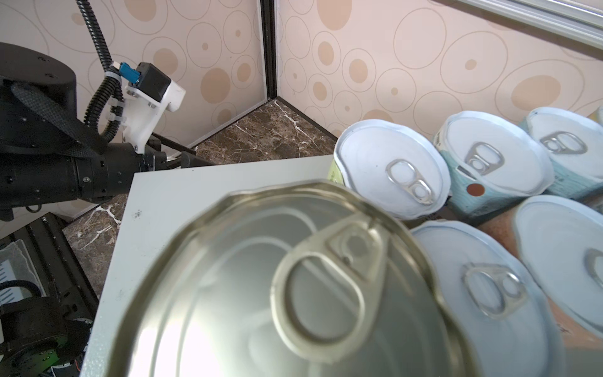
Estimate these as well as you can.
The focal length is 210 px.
**Question:** What's the range from the camera to pixel (124, 99)? Answer in centimetres.
**Answer:** approx. 23.1 cm

**Question:** Pixel (124, 99) from pixel (63, 289), distance? Answer in centimetres.
**Answer:** approx. 45.6 cm

**Question:** the depth at pixel (421, 161)? Answer in centimetres.
**Answer:** approx. 14.1 cm

**Question:** Is pixel (507, 338) more than 5.2 cm from where the picture was taken?
**Answer:** yes

**Question:** In this picture, how far from the camera is pixel (83, 147)? Answer in centimetres.
**Answer:** approx. 20.1 cm

**Question:** Could you check if pixel (540, 196) is closer to the camera than 30 cm?
**Answer:** yes

